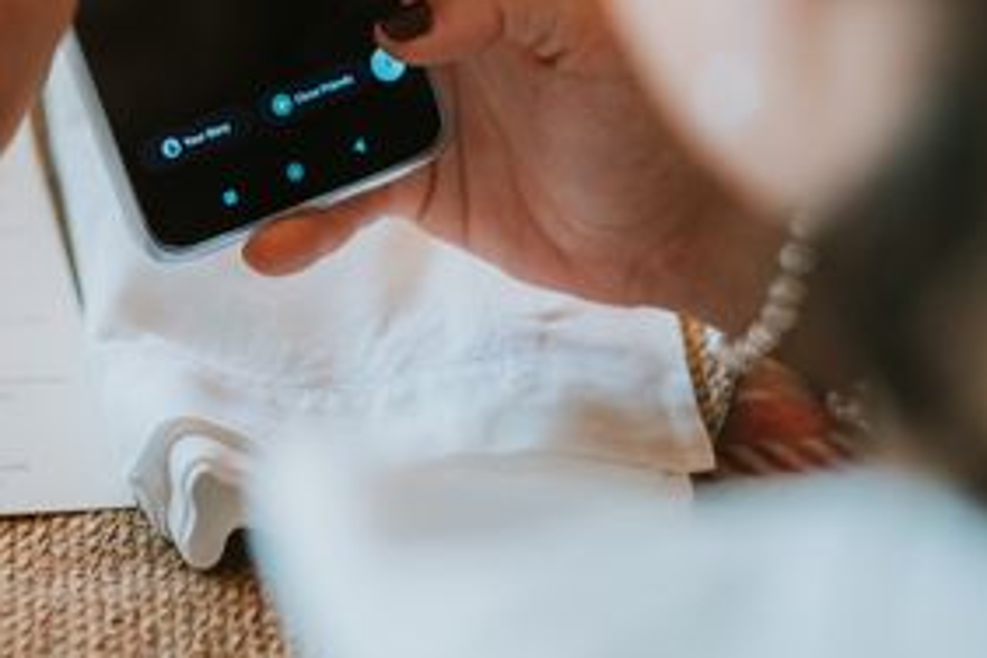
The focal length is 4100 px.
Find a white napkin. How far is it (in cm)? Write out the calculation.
Position in the image: (351, 362)
Edge pixels: (85, 313), (694, 411)
Span in the image = sqrt((694 - 85)**2 + (411 - 313)**2) = 617 px
Physical span ~ 14.2 cm
Distance from the camera = focal length * physical span / span in the image = 4100 * 14.2 / 617 = 94.4 cm
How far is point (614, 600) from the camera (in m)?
0.708
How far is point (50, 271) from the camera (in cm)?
100.6
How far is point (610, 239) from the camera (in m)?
0.981
